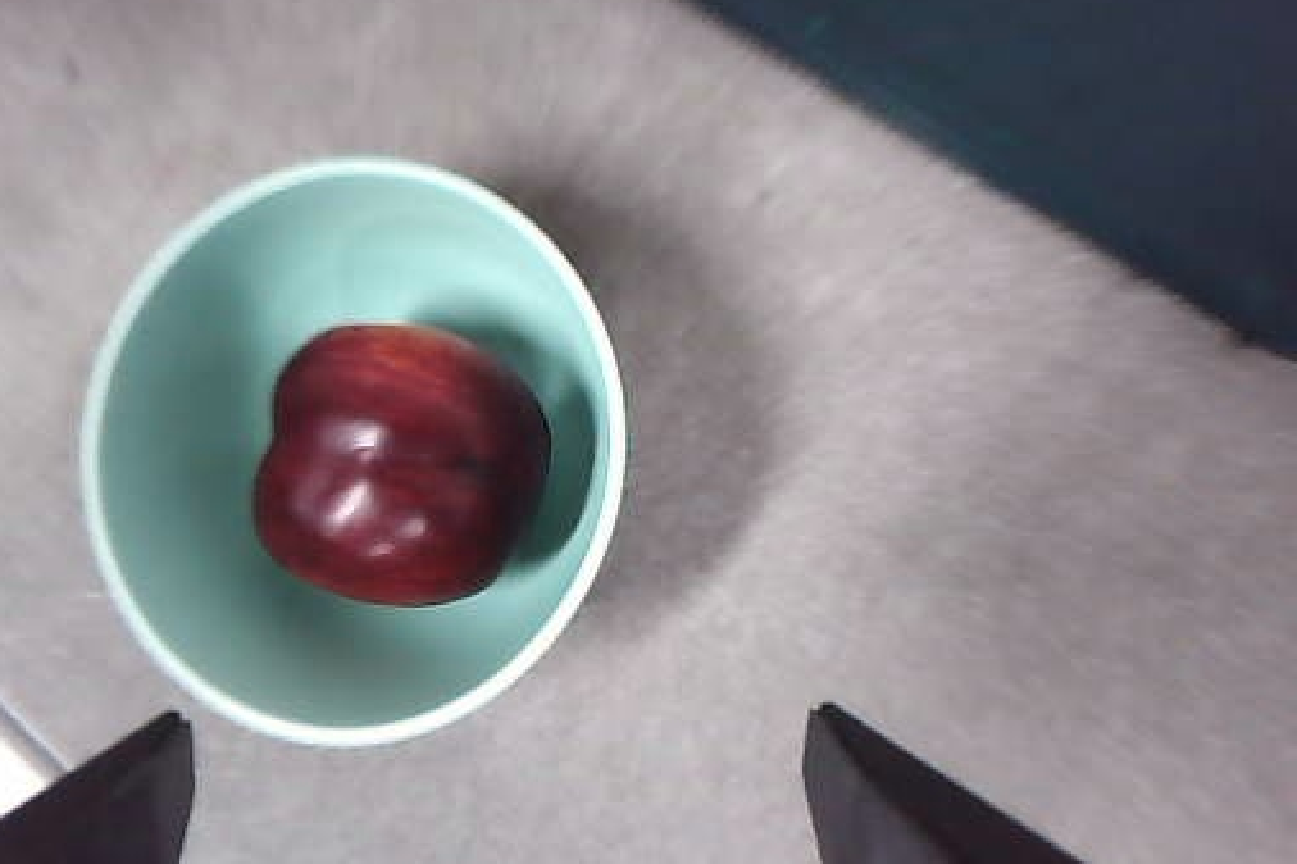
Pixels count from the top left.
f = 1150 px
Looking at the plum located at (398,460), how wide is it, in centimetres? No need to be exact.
6 centimetres
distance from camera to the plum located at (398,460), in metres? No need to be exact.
0.23 metres
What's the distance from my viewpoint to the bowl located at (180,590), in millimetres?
266 millimetres
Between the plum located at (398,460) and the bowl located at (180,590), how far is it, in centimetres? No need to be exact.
7 centimetres
